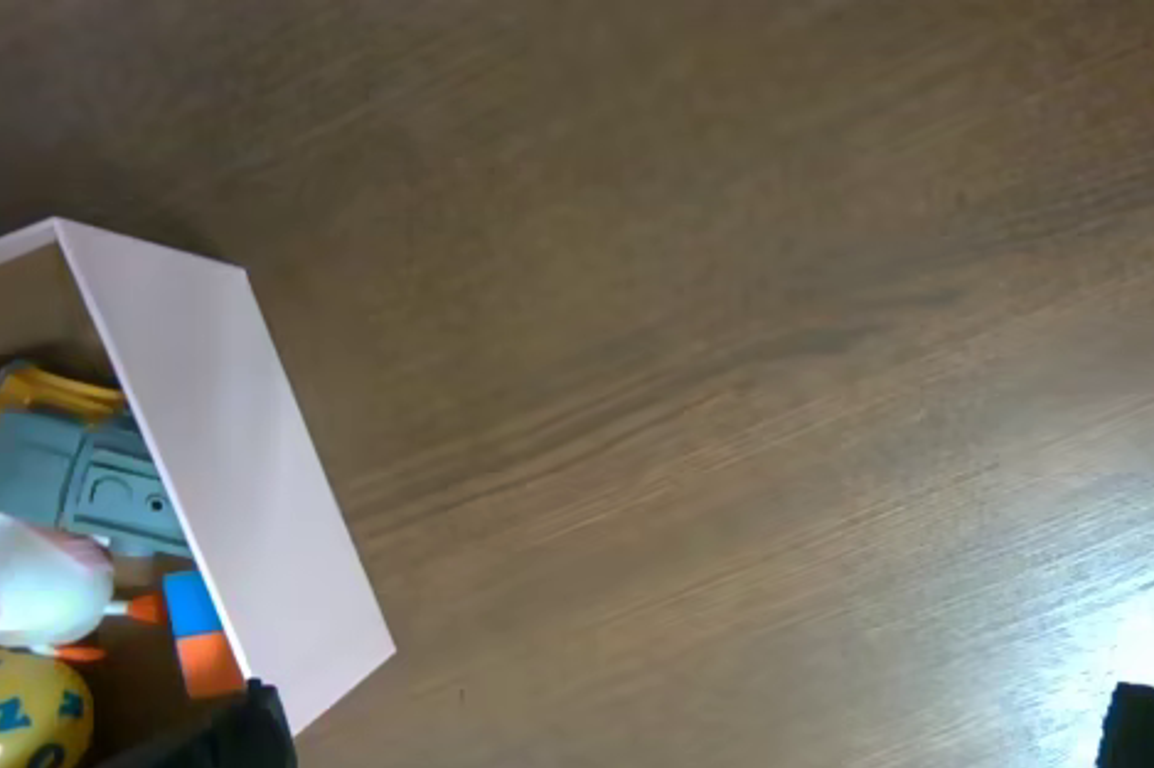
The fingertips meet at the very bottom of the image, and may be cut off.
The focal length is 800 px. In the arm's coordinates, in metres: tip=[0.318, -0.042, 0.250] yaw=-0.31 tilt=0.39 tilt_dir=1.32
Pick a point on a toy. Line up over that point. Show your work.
Toy: pixel (25, 592)
Spot straight below the gripper: (693, 498)
Gap right in the image ≈ -0.270 m
Gap up in the image ≈ -0.036 m
Image right, in the arm's axes = (cos(yaw), sin(yaw)) = (cos(-0.31), sin(-0.31)) = (0.952, -0.305)
Image up, in the arm's axes = (-sin(yaw), cos(yaw)) = (0.305, 0.952)
Move = gap right · image right + gap up · image up = -0.270 · (0.952, -0.305) + (-0.036) · (0.305, 0.952) = (-0.268, 0.048) m
New position = tip + move = (0.318, -0.042) + (-0.268, 0.048) = (0.050, 0.006) m
Distance to move = √((-0.268)² + 0.048²) = 0.272 m
Lined up before the move (within 0.02 m)? 0.272 ≥ 0.02, so no
